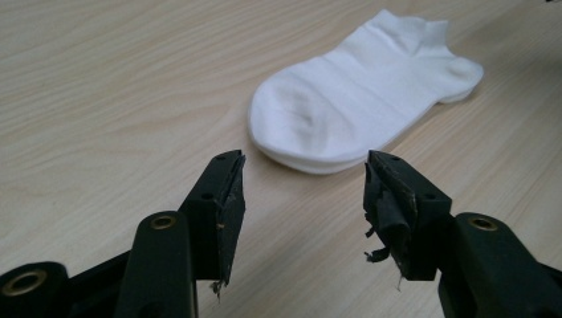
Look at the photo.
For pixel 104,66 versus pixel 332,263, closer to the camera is pixel 332,263.
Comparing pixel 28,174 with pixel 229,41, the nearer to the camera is pixel 28,174.
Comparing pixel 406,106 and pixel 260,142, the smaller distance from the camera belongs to pixel 260,142.
